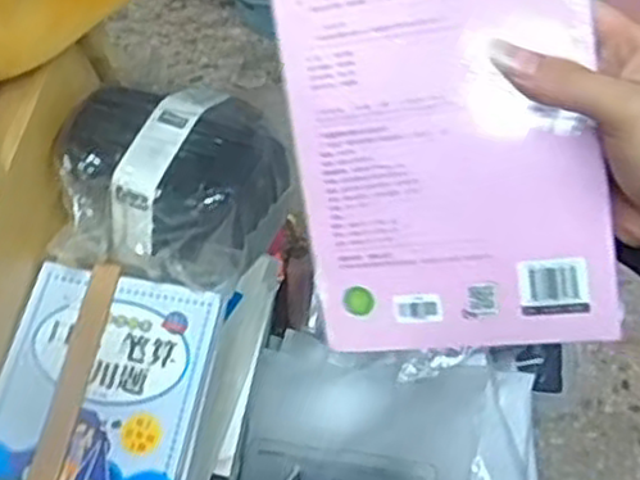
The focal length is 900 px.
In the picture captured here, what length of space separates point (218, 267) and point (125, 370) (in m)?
0.150

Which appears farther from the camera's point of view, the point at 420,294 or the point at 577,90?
the point at 420,294

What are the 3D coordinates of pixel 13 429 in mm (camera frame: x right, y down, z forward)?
(-325, 200, 938)

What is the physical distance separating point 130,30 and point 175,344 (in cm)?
120.0

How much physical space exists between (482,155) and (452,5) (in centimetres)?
7.4

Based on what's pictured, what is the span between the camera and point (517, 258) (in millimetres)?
452

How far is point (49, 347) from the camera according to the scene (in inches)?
38.07

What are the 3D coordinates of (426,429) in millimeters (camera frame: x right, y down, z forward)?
(142, 255, 1246)

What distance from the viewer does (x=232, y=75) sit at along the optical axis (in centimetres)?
193.5

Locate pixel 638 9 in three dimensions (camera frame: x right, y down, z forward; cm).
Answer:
(69.9, -50.9, 201.2)

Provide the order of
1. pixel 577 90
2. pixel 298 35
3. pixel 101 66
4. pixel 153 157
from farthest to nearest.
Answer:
pixel 101 66
pixel 153 157
pixel 298 35
pixel 577 90

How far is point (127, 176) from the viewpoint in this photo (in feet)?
3.073

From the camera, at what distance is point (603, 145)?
1.370ft

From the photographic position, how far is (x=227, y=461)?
3.804ft

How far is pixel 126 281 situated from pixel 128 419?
0.158 metres

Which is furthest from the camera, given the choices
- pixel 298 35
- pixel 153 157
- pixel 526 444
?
pixel 526 444

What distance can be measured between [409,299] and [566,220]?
88mm

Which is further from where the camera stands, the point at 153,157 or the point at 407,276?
the point at 153,157

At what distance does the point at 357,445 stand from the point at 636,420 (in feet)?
2.053

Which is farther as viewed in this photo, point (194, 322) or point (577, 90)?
point (194, 322)

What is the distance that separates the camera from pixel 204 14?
6.659 ft

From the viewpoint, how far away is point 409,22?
433 millimetres

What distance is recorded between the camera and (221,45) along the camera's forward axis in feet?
6.502
